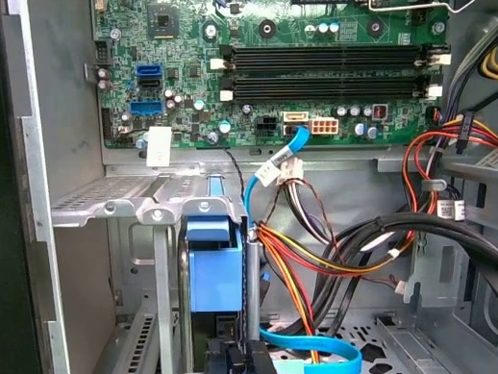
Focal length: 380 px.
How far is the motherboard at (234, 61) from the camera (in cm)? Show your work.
Actual size: about 23.6 cm
Endpoints: (96, 61), (448, 61)
Size in pixels = 448 - 96 = 352 px
Distance from the camera = focal length * actual size / size in pixels = 380 * 23.6 / 352 = 25.5 cm
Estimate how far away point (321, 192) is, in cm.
29.8
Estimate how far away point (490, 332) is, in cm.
26.8
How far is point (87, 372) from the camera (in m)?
0.228
